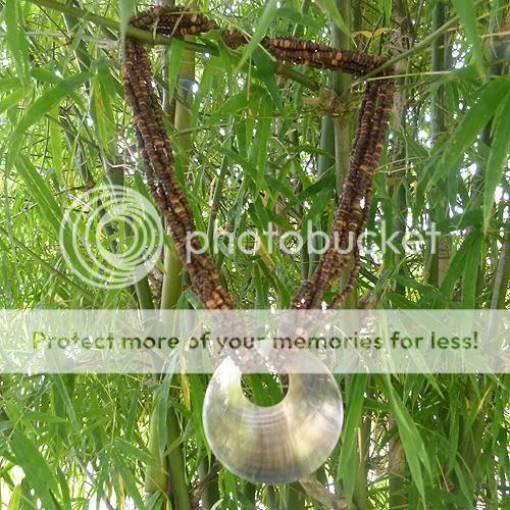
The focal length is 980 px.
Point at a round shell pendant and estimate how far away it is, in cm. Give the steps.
Location: (274, 425)
Edge pixels: (205, 435), (343, 412)
Span in pixels = √((343 − 205)² + (435 − 412)²) = 140 px
Real span ≈ 7.1 cm
Depth = focal length × real span ÷ span in pixels = 980 × 7.1 ÷ 140 = 49.7 cm
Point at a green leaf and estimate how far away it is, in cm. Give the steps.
Location: (352, 434)
Edge pixels: (347, 499), (358, 374)
Span in pixels = √((358 − 347)² + (499 − 374)²) = 125 px
Real span ≈ 7.2 cm
Depth = focal length × real span ÷ span in pixels = 980 × 7.2 ÷ 125 = 56.4 cm
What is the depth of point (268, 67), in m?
0.531
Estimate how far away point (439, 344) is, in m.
0.625
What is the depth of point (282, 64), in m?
0.534
